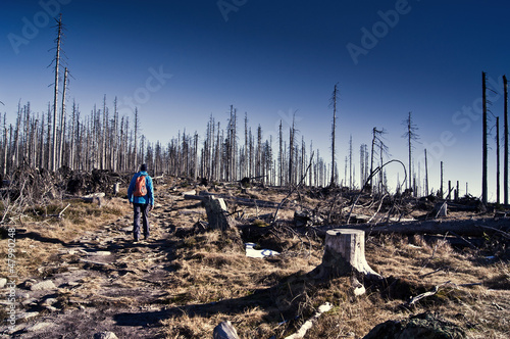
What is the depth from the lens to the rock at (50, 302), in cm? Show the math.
Edge pixels: (43, 302), (57, 301)
Real span across the view ≈ 19.8 cm
Apparent span = sqrt((57 - 43)^2 + (302 - 301)^2) = 14 px
Focal length ≈ 270 px
Depth = focal length * real span / apparent span = 270 * 19.8 / 14 = 381.9 cm
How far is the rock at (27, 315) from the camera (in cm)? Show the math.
Edge pixels: (16, 316), (38, 314)
Real span across the view ≈ 28.9 cm
Apparent span = sqrt((38 - 16)^2 + (316 - 314)^2) = 22 px
Depth = focal length * real span / apparent span = 270 * 28.9 / 22 = 354.7 cm
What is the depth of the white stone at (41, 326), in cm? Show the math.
Edge pixels: (26, 330), (52, 323)
Real span across the view ≈ 32.0 cm
Apparent span = sqrt((52 - 26)^2 + (330 - 323)^2) = 27 px
Depth = focal length * real span / apparent span = 270 * 32.0 / 27 = 320.0 cm
